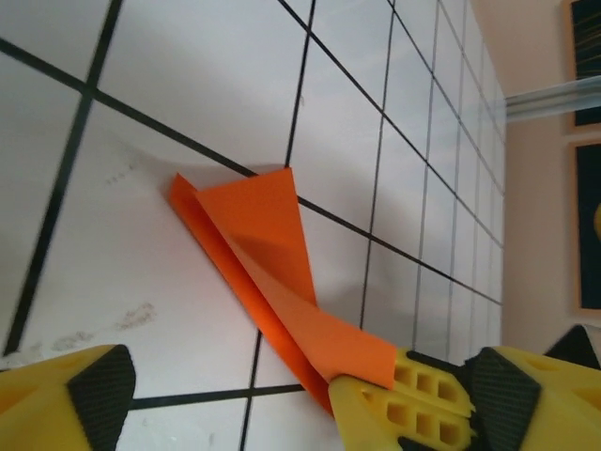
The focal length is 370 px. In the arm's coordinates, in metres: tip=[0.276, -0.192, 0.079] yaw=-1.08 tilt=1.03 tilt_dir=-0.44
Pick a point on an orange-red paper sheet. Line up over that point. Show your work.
Orange-red paper sheet: at (245, 223)
Going straight down, the gripper lands at: (150, 329)
Gap right in the picture: about 0.044 m
Gap up in the picture: about 0.042 m
Picture right, in the arm's axes = (cos(yaw), sin(yaw)) = (cos(-1.08), sin(-1.08)) = (0.471, -0.882)
Picture up, in the arm's axes = (-sin(yaw), cos(yaw)) = (0.882, 0.471)
Move = gap right * picture right + gap up * picture up = 0.044 * (0.471, -0.882) + 0.042 * (0.882, 0.471) = (0.058, -0.019) m
Goal = tip + move = (0.276, -0.192) + (0.058, -0.019) = (0.334, -0.211) m
Length of the move = sqrt(0.058^2 + (-0.019)^2) = 0.061 m
Lined up to begin with (within 0.02 m)? 0.061 >= 0.02, so no
